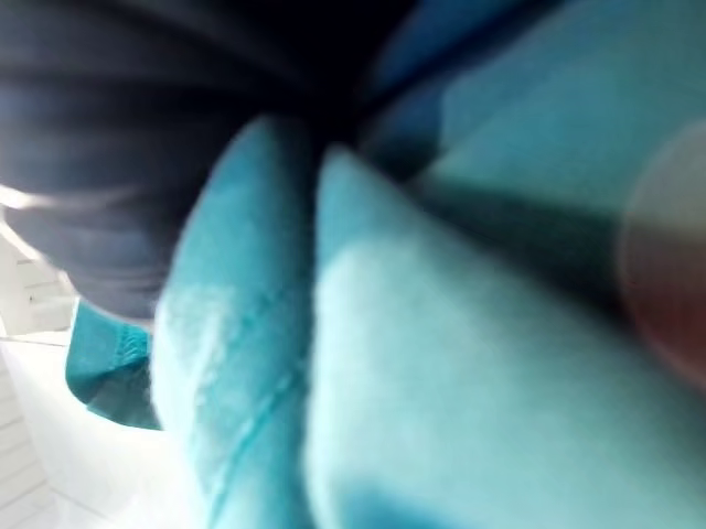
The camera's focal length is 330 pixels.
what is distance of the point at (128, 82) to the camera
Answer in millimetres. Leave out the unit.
45
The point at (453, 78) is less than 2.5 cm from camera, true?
no
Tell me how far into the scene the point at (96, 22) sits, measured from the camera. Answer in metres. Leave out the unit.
0.039
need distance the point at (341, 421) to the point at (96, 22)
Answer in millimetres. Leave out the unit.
56
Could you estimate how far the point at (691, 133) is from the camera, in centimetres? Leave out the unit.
3.5
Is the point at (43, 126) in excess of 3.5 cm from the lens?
yes
